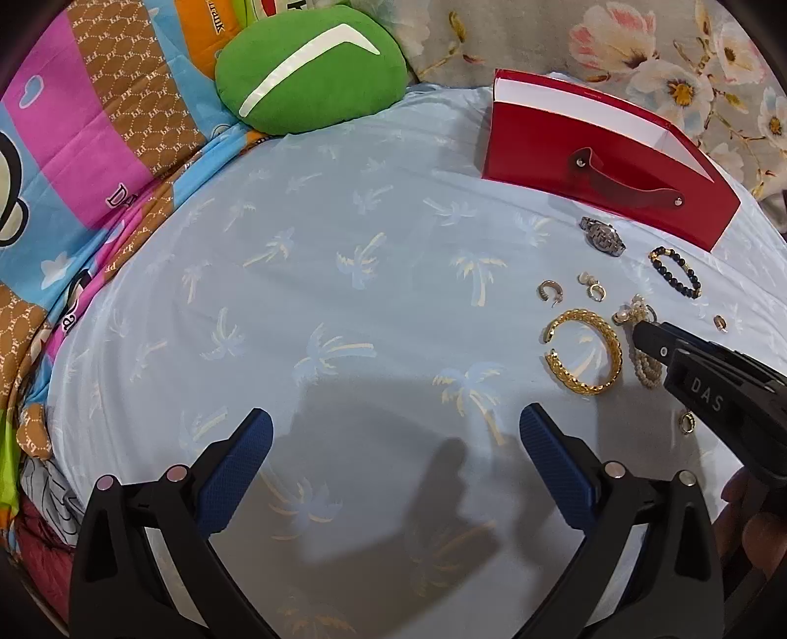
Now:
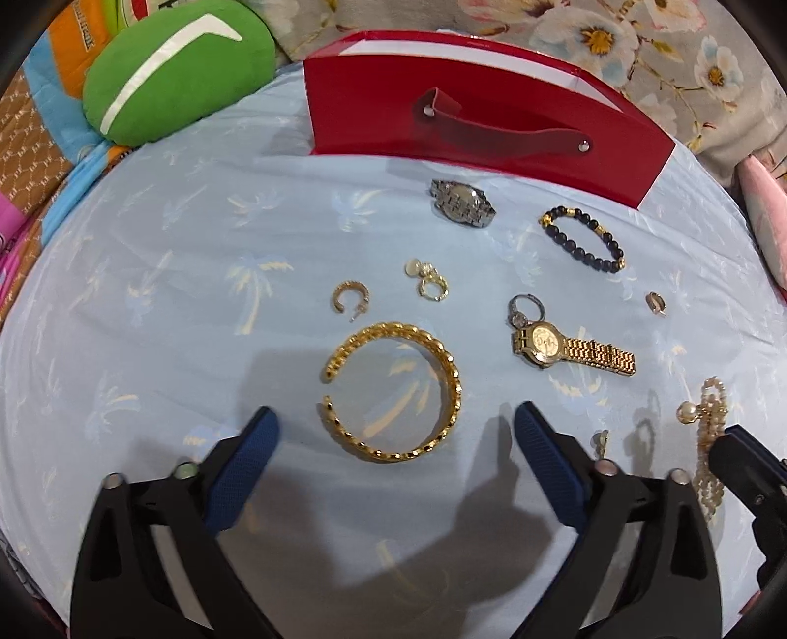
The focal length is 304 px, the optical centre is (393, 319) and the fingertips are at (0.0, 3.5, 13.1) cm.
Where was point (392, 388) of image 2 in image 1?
[582, 350]
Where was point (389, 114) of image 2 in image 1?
[548, 160]
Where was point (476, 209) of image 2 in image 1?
[615, 243]
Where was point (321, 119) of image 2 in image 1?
[497, 154]
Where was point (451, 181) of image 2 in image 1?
[595, 220]
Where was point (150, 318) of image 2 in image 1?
[375, 284]
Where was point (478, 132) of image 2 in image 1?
[614, 186]
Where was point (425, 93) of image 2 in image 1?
[579, 149]
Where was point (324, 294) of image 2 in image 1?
[531, 286]
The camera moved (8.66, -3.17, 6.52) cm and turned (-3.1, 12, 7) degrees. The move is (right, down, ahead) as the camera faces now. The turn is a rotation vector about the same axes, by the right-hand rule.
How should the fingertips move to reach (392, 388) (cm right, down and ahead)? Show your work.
Match in image 1: (582, 350)
Lens distortion: too large to triangulate
Depth by eye ≈ 12.6 cm
Right of the camera = (x − centre x) × depth ÷ focal length = (392 − 393) × 12.6 ÷ 304 = 0.0 cm
Down from the camera = (y − centre y) × depth ÷ focal length = (388 − 319) × 12.6 ÷ 304 = 2.9 cm
From the fingertips = (right, down, depth) − fingertips = (0.0, 2.9, 12.6) − (0.0, 3.5, 13.1) = (0.0, -0.6, -0.5) cm
Would the fingertips close on that exact spot? yes
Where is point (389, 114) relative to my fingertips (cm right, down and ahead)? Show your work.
Match in image 1: (548, 160)
Lens distortion: too large to triangulate
Depth by eye ≈ 19.4 cm
Right of the camera ≈ -0.3 cm
Down from the camera ≈ -15.7 cm
From the fingertips = (right, down, depth) − fingertips = (-0.3, -15.7, 19.4) − (0.0, 3.5, 13.1) = (-0.3, -19.2, 6.3) cm
Would the fingertips close on that exact spot? no
